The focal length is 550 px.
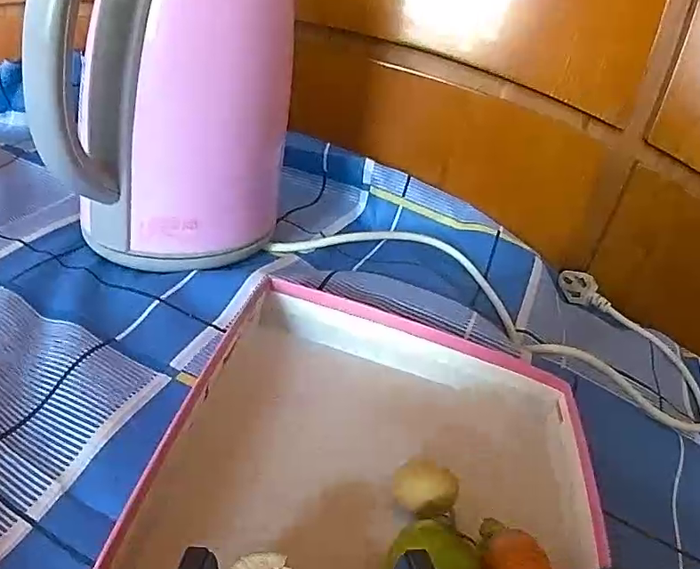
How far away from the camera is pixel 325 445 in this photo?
0.244 metres

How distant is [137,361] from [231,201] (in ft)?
0.409

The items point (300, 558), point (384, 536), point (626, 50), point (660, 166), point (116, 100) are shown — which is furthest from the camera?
point (660, 166)

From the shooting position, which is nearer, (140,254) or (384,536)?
(384,536)

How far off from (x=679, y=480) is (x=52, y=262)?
0.441 meters

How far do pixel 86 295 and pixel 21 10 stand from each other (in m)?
0.496

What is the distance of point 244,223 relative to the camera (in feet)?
1.168

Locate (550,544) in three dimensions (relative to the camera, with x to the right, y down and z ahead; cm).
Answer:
(9.9, 11.8, 22.7)

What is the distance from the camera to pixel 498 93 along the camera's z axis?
45.8 centimetres

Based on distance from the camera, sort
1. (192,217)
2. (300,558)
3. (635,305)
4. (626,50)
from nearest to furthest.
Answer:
(300,558), (192,217), (626,50), (635,305)

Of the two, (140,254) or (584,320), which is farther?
(584,320)

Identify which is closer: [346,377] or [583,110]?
[346,377]

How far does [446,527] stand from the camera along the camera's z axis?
197 millimetres

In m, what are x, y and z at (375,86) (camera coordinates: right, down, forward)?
(0.026, -0.184, 0.484)

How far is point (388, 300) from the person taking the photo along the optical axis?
1.145 ft

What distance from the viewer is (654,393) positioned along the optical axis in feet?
1.238

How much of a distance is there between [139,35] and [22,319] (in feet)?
0.564

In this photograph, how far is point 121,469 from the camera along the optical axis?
20.3cm

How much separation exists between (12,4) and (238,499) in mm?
674

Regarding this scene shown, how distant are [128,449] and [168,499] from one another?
41 millimetres

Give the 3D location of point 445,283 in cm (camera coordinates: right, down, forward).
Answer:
(6.9, -0.2, 39.8)

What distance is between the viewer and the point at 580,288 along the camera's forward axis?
1.574 feet

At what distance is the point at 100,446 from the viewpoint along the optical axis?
8.26 inches
